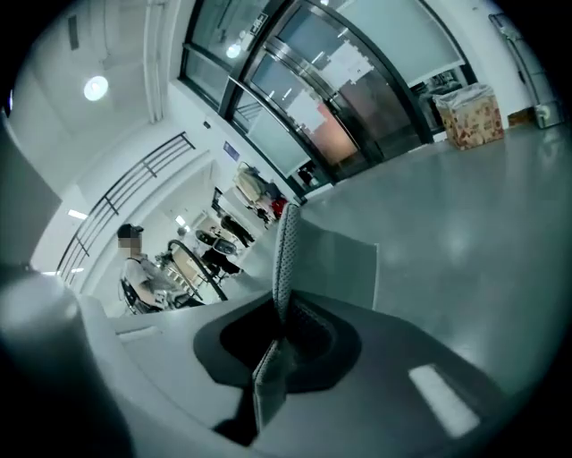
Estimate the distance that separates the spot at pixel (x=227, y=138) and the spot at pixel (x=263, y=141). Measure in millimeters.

696mm.

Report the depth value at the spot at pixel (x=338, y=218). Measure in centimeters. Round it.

146cm.

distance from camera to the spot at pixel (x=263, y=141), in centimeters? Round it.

223cm.

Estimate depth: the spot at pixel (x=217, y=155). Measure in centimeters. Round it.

267cm.

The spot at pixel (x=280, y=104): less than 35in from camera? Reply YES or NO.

NO.

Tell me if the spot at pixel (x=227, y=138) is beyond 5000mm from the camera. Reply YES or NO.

NO.

